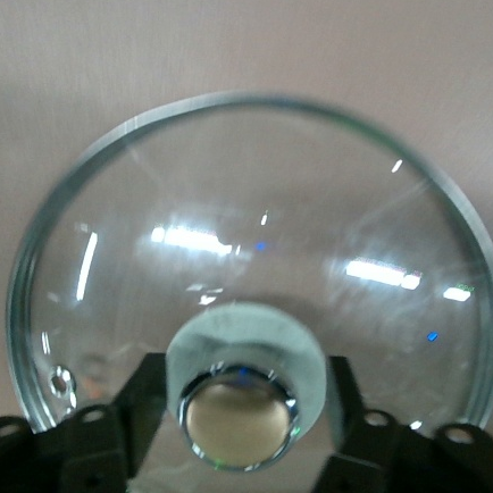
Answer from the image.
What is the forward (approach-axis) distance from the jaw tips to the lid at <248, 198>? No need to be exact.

Roughly 5 centimeters ahead of the tips.

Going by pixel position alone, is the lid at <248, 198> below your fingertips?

No.

